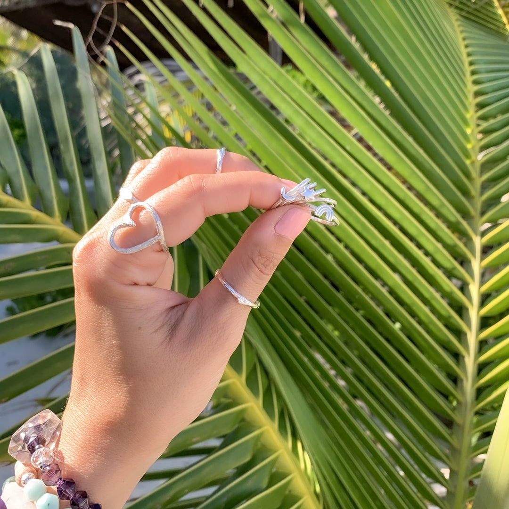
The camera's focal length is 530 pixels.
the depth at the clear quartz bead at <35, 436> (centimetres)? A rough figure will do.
20 centimetres

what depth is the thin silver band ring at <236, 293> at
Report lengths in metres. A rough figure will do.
0.18 metres

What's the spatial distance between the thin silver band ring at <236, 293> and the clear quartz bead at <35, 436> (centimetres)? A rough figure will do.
10 centimetres

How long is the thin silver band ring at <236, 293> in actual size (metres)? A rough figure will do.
0.02 metres

